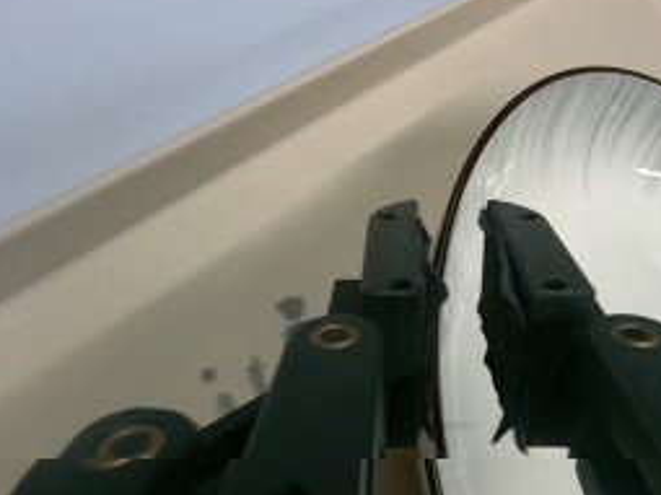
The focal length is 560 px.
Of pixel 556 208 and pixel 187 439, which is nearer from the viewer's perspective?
pixel 187 439

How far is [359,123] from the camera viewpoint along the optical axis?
15.5cm

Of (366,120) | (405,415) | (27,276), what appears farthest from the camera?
(366,120)

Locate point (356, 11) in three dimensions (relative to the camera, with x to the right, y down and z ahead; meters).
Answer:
(0.008, -0.072, 0.174)

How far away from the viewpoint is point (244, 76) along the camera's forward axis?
0.151m

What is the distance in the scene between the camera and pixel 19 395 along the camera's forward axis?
0.345 ft

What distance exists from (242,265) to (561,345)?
0.074m

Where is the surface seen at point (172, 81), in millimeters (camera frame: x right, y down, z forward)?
(-37, -40, 143)

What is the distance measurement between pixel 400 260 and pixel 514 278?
18 millimetres

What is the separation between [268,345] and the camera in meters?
0.124

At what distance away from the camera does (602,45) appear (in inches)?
8.52

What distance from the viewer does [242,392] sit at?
0.118m

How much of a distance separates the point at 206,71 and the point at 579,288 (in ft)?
0.359

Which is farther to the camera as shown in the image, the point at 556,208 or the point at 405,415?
the point at 556,208

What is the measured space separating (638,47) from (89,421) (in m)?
0.243

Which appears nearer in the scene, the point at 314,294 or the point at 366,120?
the point at 314,294

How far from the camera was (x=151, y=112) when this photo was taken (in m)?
0.138

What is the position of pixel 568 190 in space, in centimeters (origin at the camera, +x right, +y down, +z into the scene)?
(7.2, -1.7, 16.1)

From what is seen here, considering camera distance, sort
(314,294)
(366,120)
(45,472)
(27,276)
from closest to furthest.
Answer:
(45,472), (27,276), (314,294), (366,120)

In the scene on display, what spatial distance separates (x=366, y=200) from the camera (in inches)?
5.78

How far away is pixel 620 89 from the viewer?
152 millimetres

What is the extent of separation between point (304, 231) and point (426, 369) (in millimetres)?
62

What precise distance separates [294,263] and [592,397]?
3.10 inches
